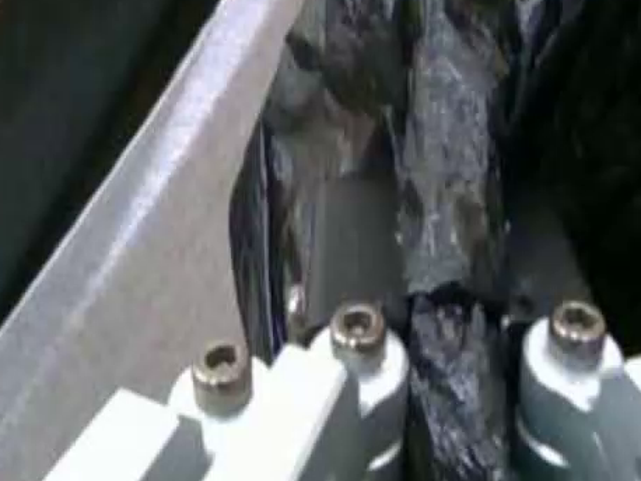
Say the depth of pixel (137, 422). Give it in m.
About 0.084 meters.
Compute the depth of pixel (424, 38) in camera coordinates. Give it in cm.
About 10.7 centimeters from the camera.
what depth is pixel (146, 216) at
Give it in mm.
488 millimeters or so.
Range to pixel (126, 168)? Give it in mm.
503 millimeters.
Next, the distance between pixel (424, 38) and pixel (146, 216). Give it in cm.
approx 40.5 centimeters
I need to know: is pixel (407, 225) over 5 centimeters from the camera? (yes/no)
Yes
